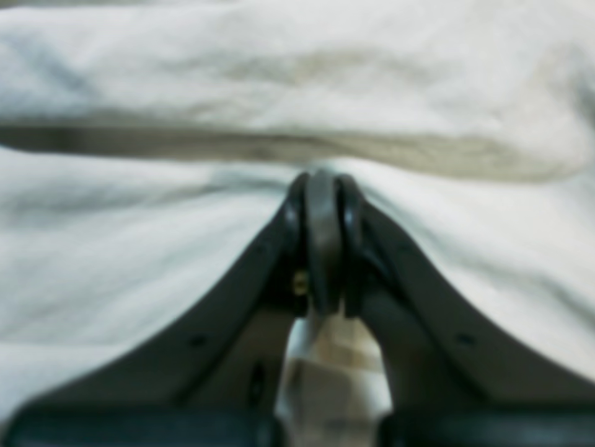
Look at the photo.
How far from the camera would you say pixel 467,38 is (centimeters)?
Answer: 11.1 cm
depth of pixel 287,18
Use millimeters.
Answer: 116 mm
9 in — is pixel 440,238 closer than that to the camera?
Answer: yes
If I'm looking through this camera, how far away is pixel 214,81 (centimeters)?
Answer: 11.7 cm
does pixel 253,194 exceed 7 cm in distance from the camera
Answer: yes
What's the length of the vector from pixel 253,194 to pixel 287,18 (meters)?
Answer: 0.061 m
